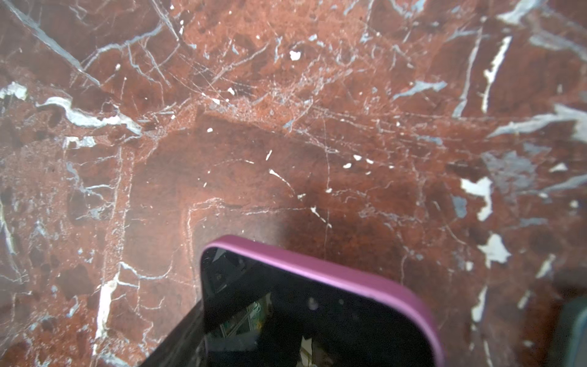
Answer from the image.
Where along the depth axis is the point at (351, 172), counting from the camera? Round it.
10 centimetres

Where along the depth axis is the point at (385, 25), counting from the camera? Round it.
10 centimetres

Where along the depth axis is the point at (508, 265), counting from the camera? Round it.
8 centimetres

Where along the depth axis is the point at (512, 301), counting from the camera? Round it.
8 centimetres

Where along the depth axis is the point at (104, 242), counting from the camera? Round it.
15 centimetres

